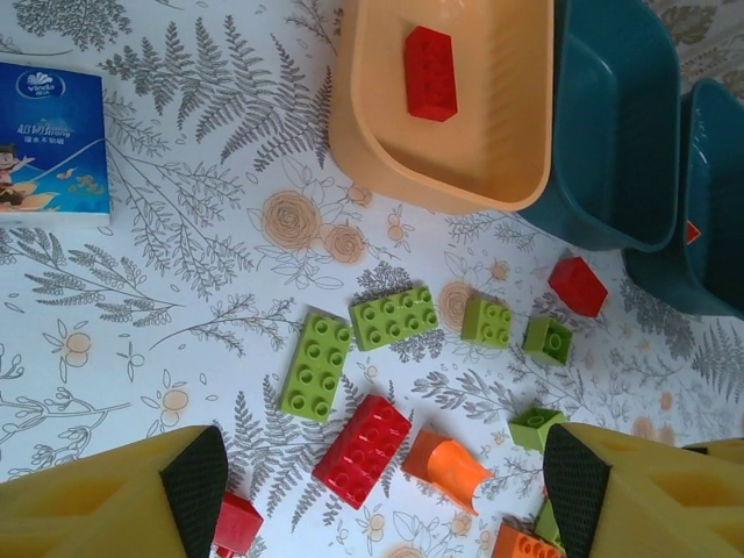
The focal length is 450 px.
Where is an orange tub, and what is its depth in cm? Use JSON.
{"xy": [481, 159], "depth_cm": 37.8}
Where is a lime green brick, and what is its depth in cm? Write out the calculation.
Location: (316, 366)
Endpoints: (301, 417), (331, 319)
Apparent span = √((331 - 301)² + (417 - 319)²) = 102 px
True span ≈ 6.3 cm
Depth = focal length × true span / apparent span = 450 × 6.3 / 102 = 27.8 cm
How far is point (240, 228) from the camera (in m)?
0.282
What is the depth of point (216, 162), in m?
0.280
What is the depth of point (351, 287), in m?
0.314
